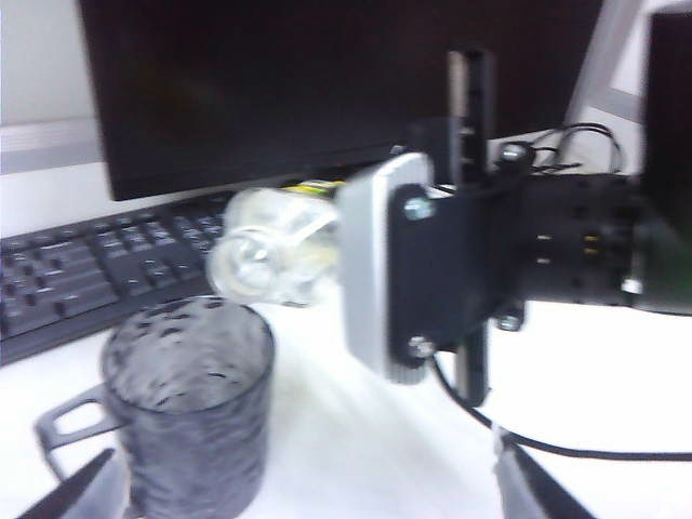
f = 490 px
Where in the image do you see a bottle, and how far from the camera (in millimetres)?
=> (271,261), 203 mm
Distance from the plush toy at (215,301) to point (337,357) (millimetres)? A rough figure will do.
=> I can't find the plush toy in this picture.
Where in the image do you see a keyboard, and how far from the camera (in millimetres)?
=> (98,271), 375 mm
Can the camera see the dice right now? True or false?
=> false
